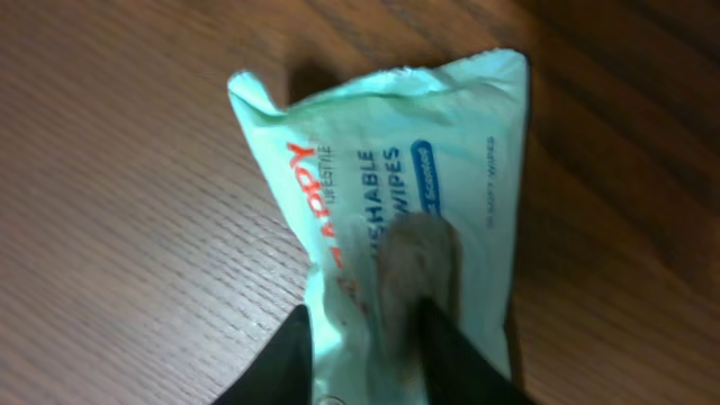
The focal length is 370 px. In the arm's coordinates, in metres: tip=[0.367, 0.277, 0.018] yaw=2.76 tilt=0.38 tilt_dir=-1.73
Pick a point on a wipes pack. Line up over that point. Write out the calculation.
Wipes pack: pixel (383, 169)
Going straight down, the gripper lands at: (355, 335)
Offset right in the image: about 0.007 m
Offset up in the image: about 0.043 m
Image right, in the arm's axes = (cos(yaw), sin(yaw)) = (cos(2.76), sin(2.76)) = (-0.928, 0.372)
Image up, in the arm's axes = (-sin(yaw), cos(yaw)) = (-0.372, -0.928)
Move = offset right * image right + offset up * image up = 0.007 * (-0.928, 0.372) + 0.043 * (-0.372, -0.928) = (-0.022, -0.037) m
New position = tip + move = (0.367, 0.277) + (-0.022, -0.037) = (0.345, 0.240) m
Distance to move = sqrt((-0.022)^2 + (-0.037)^2) = 0.043 m
Lined up already (within 0.02 m)? 0.043 >= 0.02, so no
